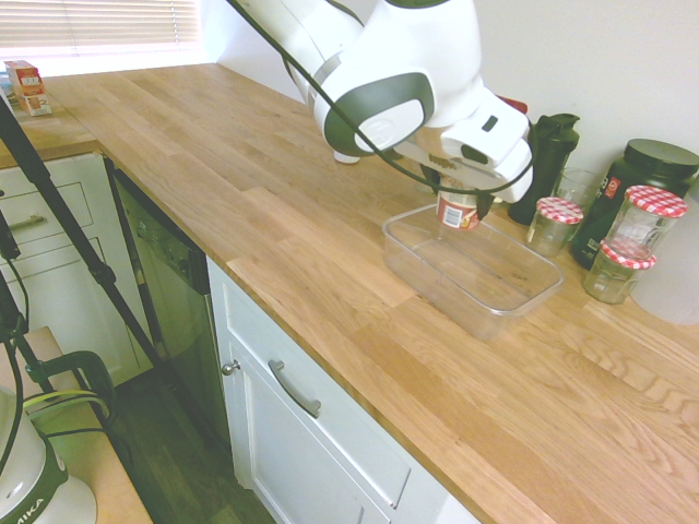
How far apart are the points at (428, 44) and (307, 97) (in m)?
0.131
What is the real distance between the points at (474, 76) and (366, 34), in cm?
11.5
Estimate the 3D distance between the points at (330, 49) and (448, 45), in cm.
11.1
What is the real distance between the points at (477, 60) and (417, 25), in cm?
8.0
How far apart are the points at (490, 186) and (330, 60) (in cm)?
24.5
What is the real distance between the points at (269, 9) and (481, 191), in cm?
32.9
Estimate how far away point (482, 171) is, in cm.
51.0
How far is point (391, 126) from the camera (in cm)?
40.4
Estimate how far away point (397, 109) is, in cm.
38.9
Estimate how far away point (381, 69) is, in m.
0.377
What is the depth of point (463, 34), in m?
0.372
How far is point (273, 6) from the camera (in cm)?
40.2
